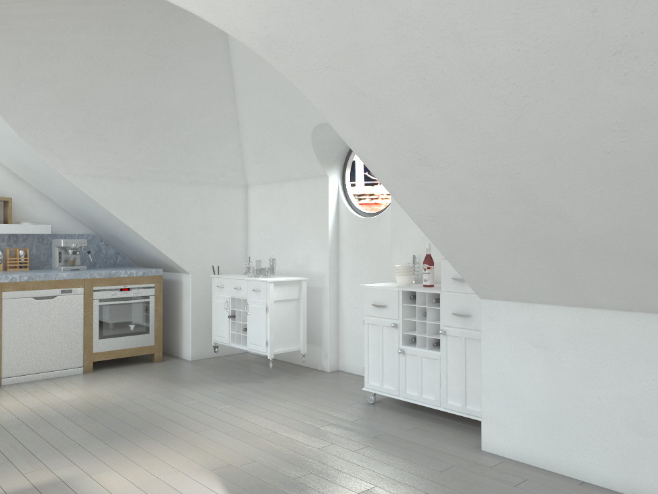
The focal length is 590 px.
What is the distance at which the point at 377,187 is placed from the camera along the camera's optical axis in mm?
42394

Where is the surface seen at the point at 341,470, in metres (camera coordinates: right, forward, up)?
(0.07, 3.31, -1.23)

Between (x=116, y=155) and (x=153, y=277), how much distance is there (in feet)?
4.34

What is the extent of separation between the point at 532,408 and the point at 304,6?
248 centimetres

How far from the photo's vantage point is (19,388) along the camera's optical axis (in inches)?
202

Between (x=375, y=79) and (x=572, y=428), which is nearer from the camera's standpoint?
(x=375, y=79)

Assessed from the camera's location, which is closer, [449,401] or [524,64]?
[524,64]

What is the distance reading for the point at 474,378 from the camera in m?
3.90

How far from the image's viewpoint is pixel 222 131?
19.0ft

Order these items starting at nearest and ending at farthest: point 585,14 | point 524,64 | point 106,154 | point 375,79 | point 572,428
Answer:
point 585,14 < point 524,64 < point 375,79 < point 572,428 < point 106,154

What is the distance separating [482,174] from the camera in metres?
2.57

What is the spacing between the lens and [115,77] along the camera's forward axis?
4.78 meters

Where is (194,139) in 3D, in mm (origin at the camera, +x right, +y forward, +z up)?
(-1317, 5776, 1045)

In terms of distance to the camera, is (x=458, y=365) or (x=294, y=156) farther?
(x=294, y=156)

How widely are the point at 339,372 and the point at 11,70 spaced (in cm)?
376

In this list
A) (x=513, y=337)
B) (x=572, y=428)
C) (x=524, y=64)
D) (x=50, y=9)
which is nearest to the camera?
(x=524, y=64)

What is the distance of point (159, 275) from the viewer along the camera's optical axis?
6189 mm

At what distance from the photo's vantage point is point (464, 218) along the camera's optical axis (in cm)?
293

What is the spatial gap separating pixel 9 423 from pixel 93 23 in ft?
9.35

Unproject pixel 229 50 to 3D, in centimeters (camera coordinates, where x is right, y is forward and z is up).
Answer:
(-84, 497, 166)

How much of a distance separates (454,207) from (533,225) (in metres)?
0.38

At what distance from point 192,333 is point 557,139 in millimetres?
4856

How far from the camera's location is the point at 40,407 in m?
4.53
